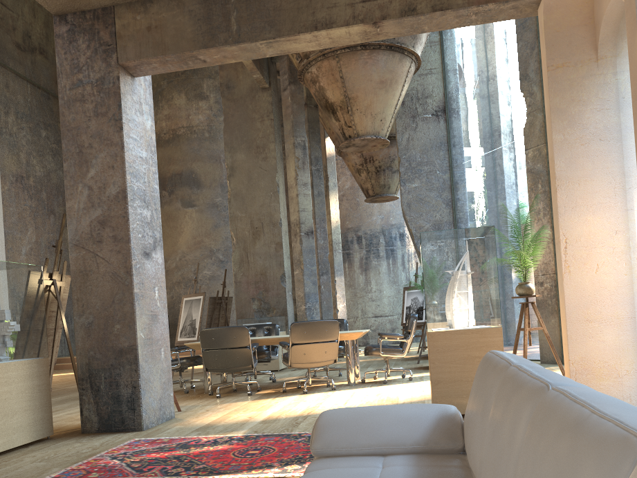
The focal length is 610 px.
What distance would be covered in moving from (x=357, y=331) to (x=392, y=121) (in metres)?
3.67

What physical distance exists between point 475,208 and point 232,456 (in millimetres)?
50850

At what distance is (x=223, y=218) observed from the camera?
1979cm

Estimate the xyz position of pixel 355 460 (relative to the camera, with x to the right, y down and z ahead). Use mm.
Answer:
(131, 785, 2089)

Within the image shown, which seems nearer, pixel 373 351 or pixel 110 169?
pixel 110 169

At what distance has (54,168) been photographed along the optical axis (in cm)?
1972

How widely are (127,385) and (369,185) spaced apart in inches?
390

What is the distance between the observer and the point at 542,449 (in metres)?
0.95

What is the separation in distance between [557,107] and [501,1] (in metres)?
0.96

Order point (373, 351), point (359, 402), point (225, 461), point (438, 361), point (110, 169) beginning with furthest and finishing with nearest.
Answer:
point (373, 351), point (359, 402), point (110, 169), point (438, 361), point (225, 461)

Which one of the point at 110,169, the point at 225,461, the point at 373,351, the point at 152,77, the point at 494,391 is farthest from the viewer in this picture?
the point at 152,77

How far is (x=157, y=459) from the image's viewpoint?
3971 mm

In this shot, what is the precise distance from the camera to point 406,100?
11835 mm

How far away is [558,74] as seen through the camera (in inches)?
201

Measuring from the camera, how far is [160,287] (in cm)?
601

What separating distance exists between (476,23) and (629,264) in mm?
2403

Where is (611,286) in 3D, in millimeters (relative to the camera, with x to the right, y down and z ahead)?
(2307, 379, 4827)

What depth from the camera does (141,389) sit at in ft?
17.5

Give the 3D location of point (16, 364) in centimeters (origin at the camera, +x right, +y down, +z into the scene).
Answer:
(-248, 103, 487)

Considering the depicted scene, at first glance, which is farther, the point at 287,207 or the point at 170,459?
the point at 287,207

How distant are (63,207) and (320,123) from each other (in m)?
9.19

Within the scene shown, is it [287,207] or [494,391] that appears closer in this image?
[494,391]

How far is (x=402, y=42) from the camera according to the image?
9.60m
